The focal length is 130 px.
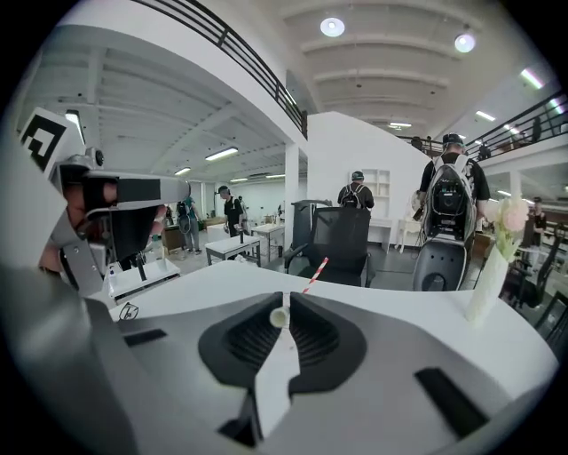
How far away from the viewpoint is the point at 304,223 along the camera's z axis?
255.9 cm

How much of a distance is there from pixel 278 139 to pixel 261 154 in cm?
89.4

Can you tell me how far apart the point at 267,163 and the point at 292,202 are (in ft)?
9.69

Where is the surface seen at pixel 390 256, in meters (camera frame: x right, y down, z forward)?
(2.334, 0.654, 2.538)

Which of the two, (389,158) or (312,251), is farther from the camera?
(389,158)

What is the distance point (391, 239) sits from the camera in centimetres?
297.5

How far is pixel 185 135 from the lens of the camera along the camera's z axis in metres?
2.26

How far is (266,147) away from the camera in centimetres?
360.2

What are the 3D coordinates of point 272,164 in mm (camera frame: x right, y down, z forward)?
(-585, -2624, 5338)

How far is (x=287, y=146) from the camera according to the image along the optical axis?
9.546ft

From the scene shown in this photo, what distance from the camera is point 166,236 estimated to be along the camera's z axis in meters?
3.10

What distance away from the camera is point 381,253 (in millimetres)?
2712

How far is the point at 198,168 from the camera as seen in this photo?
15.866ft

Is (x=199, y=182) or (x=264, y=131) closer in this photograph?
(x=264, y=131)

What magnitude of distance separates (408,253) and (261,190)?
6.55m

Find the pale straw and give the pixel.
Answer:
[279, 315]

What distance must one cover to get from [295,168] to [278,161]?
7.648ft

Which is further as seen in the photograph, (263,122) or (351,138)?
(351,138)
